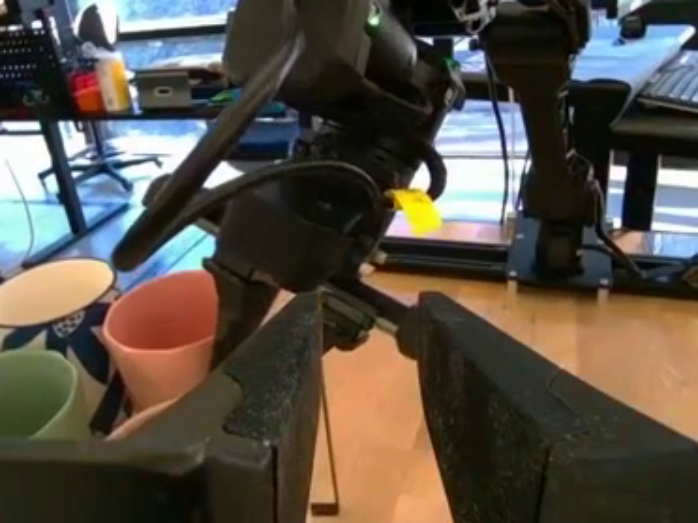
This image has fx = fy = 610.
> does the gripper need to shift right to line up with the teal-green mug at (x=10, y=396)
no
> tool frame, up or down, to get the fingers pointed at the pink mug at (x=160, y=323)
down
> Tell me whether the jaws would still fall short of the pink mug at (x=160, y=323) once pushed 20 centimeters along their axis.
yes
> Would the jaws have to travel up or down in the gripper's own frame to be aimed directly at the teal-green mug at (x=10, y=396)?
down
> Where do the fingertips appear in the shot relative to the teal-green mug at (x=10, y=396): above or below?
above
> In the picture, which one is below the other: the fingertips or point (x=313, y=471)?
point (x=313, y=471)
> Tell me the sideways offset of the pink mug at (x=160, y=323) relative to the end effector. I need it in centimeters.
left: 10.8 centimeters
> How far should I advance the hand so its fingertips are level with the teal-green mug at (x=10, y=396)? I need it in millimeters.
~183 millimeters
